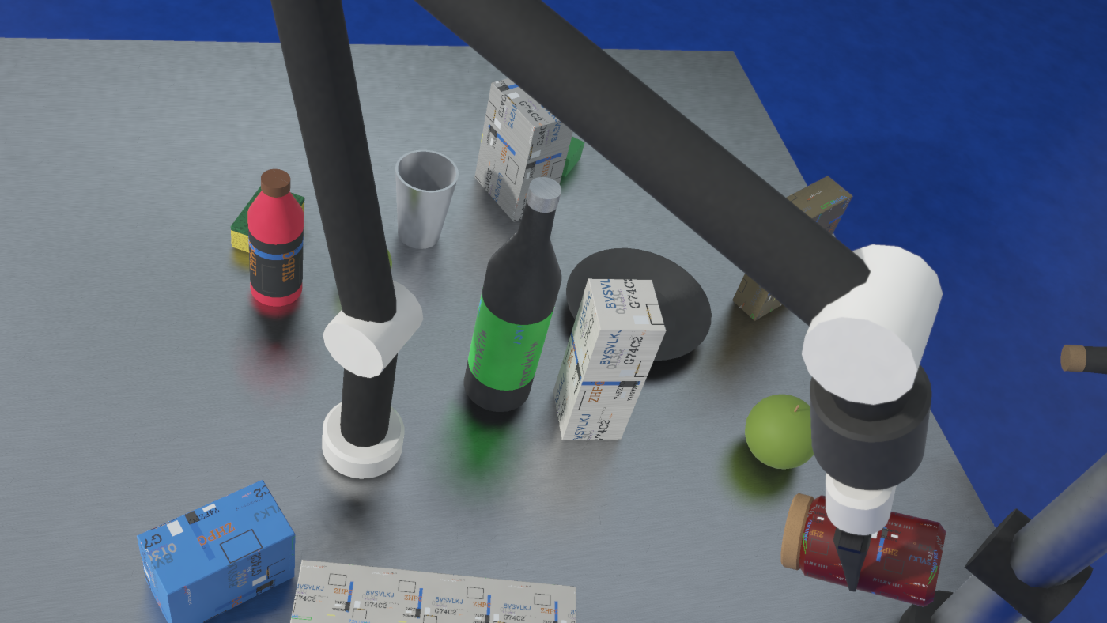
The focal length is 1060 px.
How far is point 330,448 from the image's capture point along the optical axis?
106.4 centimetres

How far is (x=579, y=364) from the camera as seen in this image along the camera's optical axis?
1.09 meters

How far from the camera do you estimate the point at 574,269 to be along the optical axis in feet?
4.28

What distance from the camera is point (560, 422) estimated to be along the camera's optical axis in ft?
3.84

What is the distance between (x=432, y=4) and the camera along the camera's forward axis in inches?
25.33

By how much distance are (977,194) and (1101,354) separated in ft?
5.08

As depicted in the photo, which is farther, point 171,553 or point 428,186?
point 428,186

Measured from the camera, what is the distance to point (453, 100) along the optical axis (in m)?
1.52

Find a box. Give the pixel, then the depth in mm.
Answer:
(218, 555), 914 mm

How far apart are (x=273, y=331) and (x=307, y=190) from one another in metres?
0.23

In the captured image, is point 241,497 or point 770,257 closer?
point 770,257

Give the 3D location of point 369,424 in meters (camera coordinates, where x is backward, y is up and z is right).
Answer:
(-1.039, -0.110, -0.180)

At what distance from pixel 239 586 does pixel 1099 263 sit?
2.27 m

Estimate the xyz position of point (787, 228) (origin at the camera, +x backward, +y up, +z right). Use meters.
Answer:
(-0.597, 0.047, 0.132)

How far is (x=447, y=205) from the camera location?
1.27m

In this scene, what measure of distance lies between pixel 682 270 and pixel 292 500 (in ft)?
1.85

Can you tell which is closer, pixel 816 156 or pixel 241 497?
pixel 241 497

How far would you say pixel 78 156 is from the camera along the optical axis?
1306 millimetres
